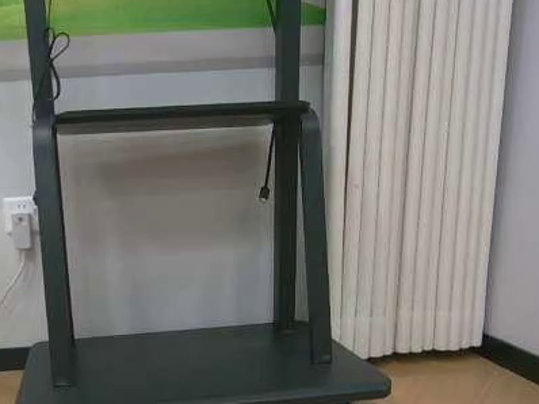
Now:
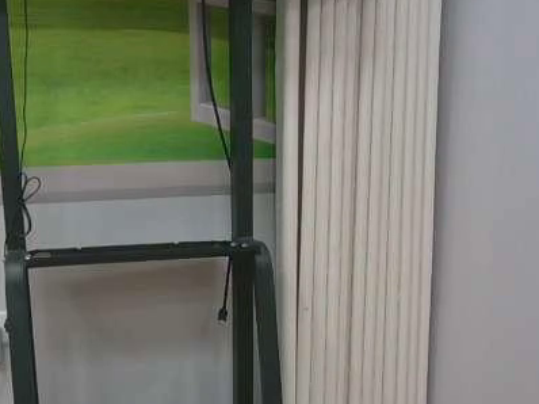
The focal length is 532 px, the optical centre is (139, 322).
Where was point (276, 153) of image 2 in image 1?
[327, 16]
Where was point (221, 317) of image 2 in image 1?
[262, 195]
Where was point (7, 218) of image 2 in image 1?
[35, 84]
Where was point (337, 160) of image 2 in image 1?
[397, 14]
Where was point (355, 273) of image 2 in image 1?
[412, 146]
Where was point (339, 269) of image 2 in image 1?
[394, 141]
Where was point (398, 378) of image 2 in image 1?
[456, 266]
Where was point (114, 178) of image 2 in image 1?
[148, 48]
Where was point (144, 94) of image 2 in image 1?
out of view
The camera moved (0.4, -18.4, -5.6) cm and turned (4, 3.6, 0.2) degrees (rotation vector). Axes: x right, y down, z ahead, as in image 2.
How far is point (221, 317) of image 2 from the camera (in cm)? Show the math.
Match in image 1: (262, 195)
Lens distortion: small
With the camera's turn undone = (262, 195) rotated by (-4, -3.6, -0.2) degrees = (225, 235)
Parallax in y = 235 - 317 = -82 px
Pixels from centre = 235 - 322 = -87 px
Depth = (focal length * move down - pixels from centre * move ahead) / parallax = (532 * (-18.4) - (-87) * (-5.6)) / (-82) = (-9788.8 - 487.2) / (-82) = -10276 / (-82) = 125.3 cm
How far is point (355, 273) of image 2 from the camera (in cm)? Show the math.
Match in image 1: (412, 146)
Lens distortion: small
With the camera's turn undone = (412, 146) rotated by (-4, -3.6, -0.2) degrees = (366, 190)
Parallax in y = 190 - 273 = -83 px
Pixels from centre = 190 - 322 = -132 px
Depth = (focal length * move down - pixels from centre * move ahead) / parallax = (532 * (-18.4) - (-132) * (-5.6)) / (-83) = (-9788.8 - 739.2) / (-83) = -10528 / (-83) = 126.8 cm
